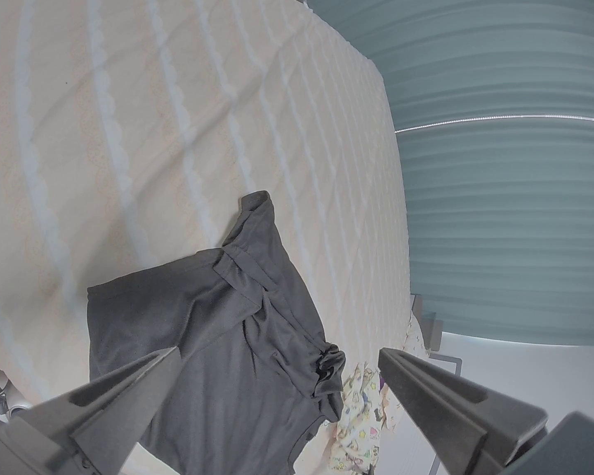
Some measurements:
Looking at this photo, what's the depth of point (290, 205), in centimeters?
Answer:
33.6
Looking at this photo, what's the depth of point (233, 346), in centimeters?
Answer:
24.0
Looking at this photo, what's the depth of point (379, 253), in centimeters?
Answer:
71.7
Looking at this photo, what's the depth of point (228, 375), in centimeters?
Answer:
23.2
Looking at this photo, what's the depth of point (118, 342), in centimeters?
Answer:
13.7
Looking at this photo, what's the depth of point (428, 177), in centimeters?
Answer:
131.8
